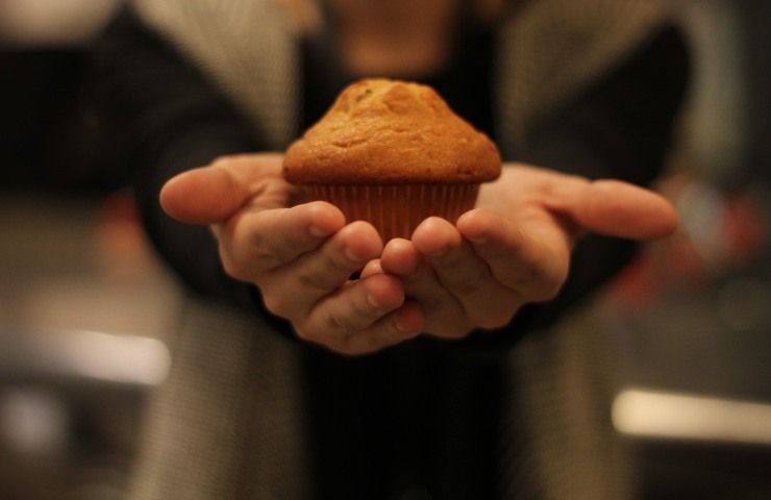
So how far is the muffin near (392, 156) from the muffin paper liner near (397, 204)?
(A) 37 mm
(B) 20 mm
(B) 20 mm
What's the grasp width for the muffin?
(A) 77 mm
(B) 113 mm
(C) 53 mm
(A) 77 mm
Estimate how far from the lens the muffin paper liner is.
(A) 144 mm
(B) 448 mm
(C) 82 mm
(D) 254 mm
(B) 448 mm
